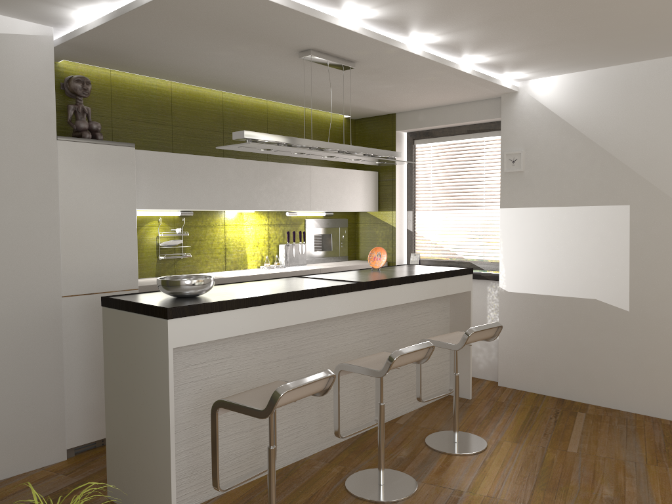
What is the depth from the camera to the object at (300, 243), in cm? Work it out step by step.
Edge pixels: (299, 230), (300, 254)
Real span parallel to the image plane ≈ 23.5 cm
Span in the image = √((300 - 299)² + (254 - 230)²) = 24 px
Focal length ≈ 580 px
Depth = focal length · real span / span in the image = 580 · 23.5 / 24 = 567.9 cm
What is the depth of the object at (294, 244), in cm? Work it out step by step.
Edge pixels: (294, 231), (294, 256)
Real span parallel to the image plane ≈ 25.1 cm
Span in the image = 256 - 231 = 25 px
Depth = focal length · real span / span in the image = 580 · 25.1 / 25 = 582.3 cm
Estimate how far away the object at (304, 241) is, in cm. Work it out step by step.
Edge pixels: (305, 230), (305, 255)
Real span parallel to the image plane ≈ 24.5 cm
Span in the image = 255 - 230 = 25 px
Depth = focal length · real span / span in the image = 580 · 24.5 / 25 = 568.4 cm
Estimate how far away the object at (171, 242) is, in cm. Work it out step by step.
Edge pixels: (159, 244), (182, 242)
Real span parallel to the image plane ≈ 18.6 cm
Span in the image = √((182 - 159)² + (244 - 242)²) = 23 px
Depth = focal length · real span / span in the image = 580 · 18.6 / 23 = 469.0 cm
